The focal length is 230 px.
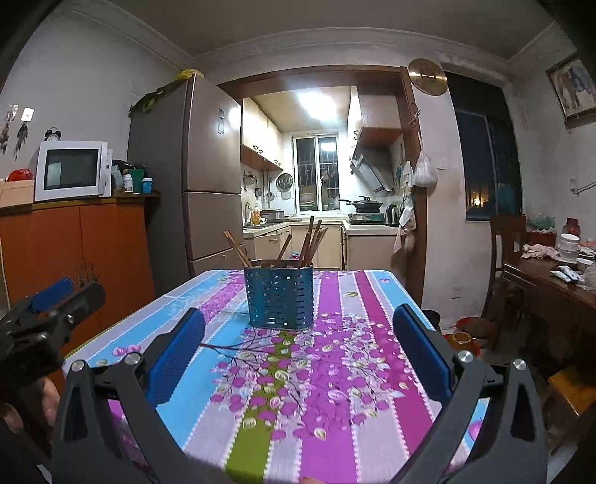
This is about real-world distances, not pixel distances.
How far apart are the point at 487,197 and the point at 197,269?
2174 mm

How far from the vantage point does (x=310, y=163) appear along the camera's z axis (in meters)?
3.749

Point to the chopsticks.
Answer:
(306,245)

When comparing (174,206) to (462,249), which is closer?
(174,206)

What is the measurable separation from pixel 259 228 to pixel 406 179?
5.694 feet

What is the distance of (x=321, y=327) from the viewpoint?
0.477 metres

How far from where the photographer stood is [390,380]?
287 mm

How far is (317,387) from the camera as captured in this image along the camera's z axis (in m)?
0.293

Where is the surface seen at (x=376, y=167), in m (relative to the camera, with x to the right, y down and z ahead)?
(0.830, -0.850, 2.272)

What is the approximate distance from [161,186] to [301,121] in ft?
9.000

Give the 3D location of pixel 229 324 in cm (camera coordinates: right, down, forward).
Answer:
(-16.2, 18.3, 49.4)

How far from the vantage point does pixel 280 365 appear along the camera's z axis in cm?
35.0

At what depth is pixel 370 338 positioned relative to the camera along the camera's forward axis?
1.361 feet

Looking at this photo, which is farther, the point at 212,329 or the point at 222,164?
the point at 222,164

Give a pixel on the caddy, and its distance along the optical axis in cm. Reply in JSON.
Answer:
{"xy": [278, 298], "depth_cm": 45.6}

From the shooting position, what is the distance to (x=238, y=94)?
1.692 meters

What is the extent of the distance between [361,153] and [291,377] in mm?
2406

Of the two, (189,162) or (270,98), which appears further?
(270,98)

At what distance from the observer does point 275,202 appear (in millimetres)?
3797
